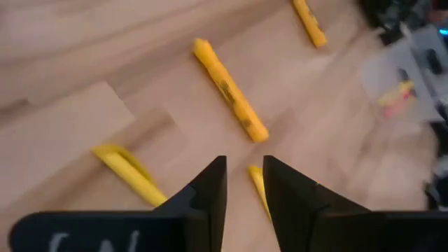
1. Please say distance from gripper finger tip until the yellow marker at column 253, row 124. Give it in cm.
around 13.0 cm
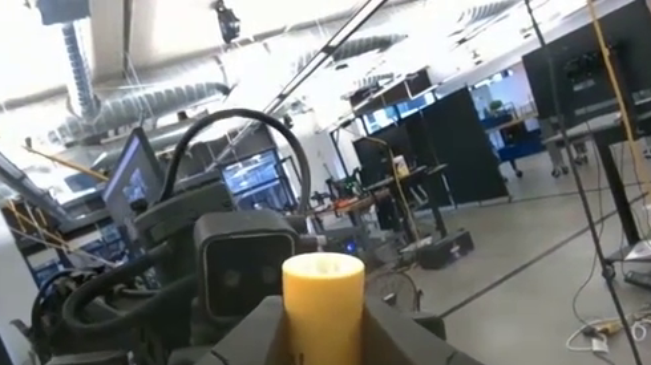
2. Please say distance from gripper finger tip until the yellow marker at column 322, row 276. Give it in cm.
around 2.1 cm
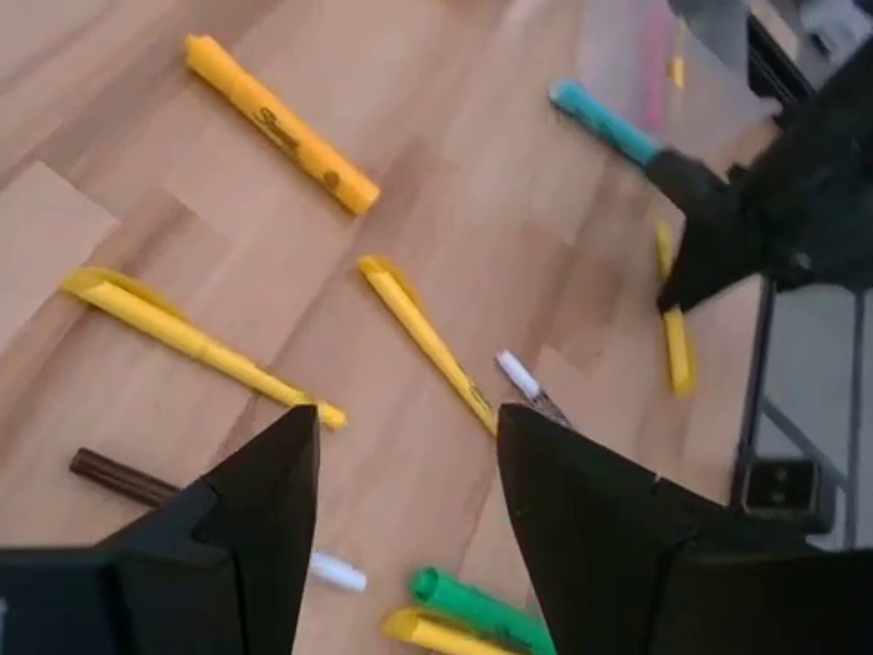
3. Please say distance from gripper finger tip until the green marker at column 446, row 597. Give it in cm.
around 20.0 cm
